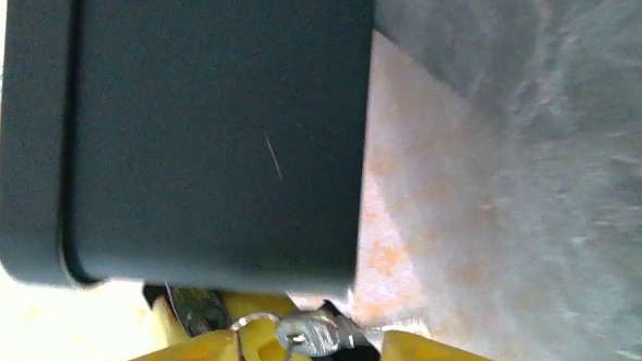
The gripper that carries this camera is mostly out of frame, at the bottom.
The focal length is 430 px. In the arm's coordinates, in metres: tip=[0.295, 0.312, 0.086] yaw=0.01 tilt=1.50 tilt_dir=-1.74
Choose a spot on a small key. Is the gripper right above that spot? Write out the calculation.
Small key: at (313, 333)
Spot straight below the gripper: (626, 234)
Offset right in the image ~ 0.028 m, ignoring height (the point only appears left of the landing spot because of the viewpoint)
Offset up in the image ~ -0.053 m
Image right, in the arm's axes = (cos(yaw), sin(yaw)) = (cos(0.01), sin(0.01)) = (1.000, 0.010)
Image up, in the arm's axes = (-sin(yaw), cos(yaw)) = (-0.010, 1.000)
Move = offset right * image right + offset up * image up = 0.028 * (1.000, 0.010) + (-0.053) * (-0.010, 1.000) = (0.029, -0.053) m
New position = tip + move = (0.295, 0.312) + (0.029, -0.053) = (0.324, 0.259) m
Distance to move = sqrt(0.029**2 + (-0.053)**2) = 0.060 m
Lined up (within 0.02 m)? 0.060 >= 0.02, so no
